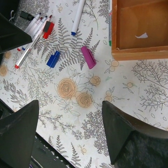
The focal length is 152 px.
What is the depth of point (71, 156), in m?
0.281
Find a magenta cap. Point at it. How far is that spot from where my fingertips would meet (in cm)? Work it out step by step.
Where the fingertips would meet: at (70, 103), depth ≈ 14.9 cm
Magenta cap: at (88, 57), depth ≈ 26.3 cm
Forward = object depth − fingertip depth = 26.3 − 14.9 = 11.4 cm
Right of the fingertips ≈ 3.2 cm
Down from the fingertips ≈ -6.7 cm
Straight-line distance = √(forward² + right² + down²) = √(11.4² + 3.2² + (-6.7)²) = 13.6 cm
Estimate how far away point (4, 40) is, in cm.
25.9
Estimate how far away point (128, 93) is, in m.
0.243
